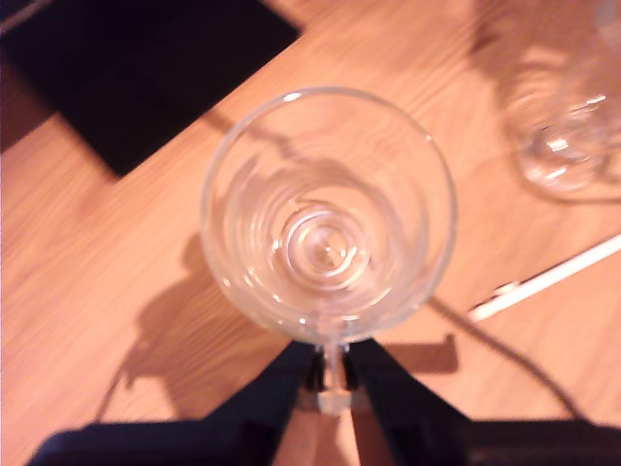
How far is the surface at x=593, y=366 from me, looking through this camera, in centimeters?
25.1 cm
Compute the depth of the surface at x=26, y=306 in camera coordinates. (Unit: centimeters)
28.6 cm
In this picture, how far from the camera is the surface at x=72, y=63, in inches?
13.8 in
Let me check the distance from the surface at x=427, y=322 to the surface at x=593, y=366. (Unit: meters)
0.094 m
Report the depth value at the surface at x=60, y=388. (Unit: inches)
10.5 in
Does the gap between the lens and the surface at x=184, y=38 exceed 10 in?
yes
